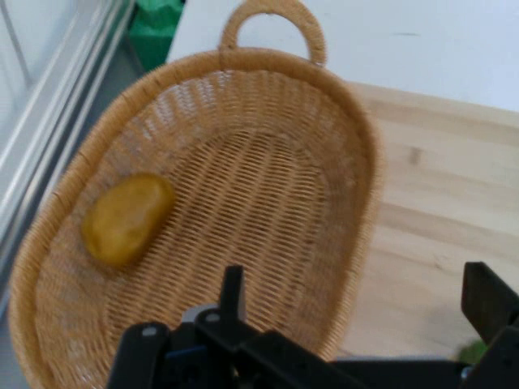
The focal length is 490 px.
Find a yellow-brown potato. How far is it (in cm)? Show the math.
Location: (126, 216)
Edge pixels: (97, 259), (154, 175)
Size in pixels = √((154 − 97)² + (259 − 175)²) = 102 px
Real size ≈ 8.7 cm
Depth = focal length × real size ÷ size in pixels = 490 × 8.7 ÷ 102 = 41.8 cm
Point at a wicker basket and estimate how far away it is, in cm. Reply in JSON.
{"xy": [265, 146], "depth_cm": 50.0}
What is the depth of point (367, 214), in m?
0.37
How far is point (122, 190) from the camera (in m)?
0.43
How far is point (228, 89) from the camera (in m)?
0.51
